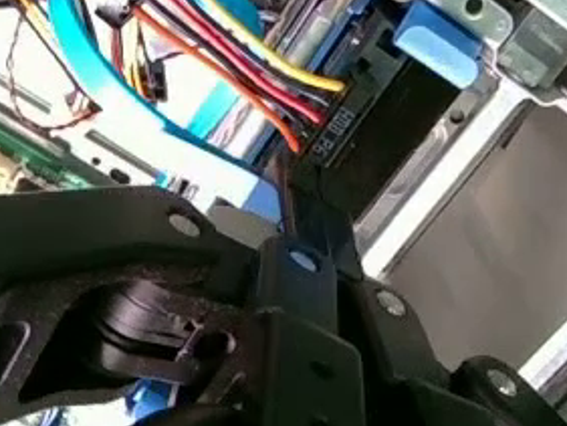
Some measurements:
camera to the point at <116, 210> distance pls
Give it in centimeters. No need to be exact. Write numbers in words. -> Eleven centimetres
From the viewpoint of this shot, is the point at <287, 87> under 30 centimetres away? (yes/no) -> Yes
If I drew a straight line from the point at <162, 255> to the point at <525, 33>, how long would it be (centimeters)? No need to be exact. Write numbers in words. -> Nine centimetres
Estimate how far from the lens the point at <19, 124> is. Give it in centimeters. No need to be exact. Write numbers in words. -> Thirty-two centimetres
Is the point at <57, 180> or the point at <162, 255> the nearer one? -> The point at <162, 255>
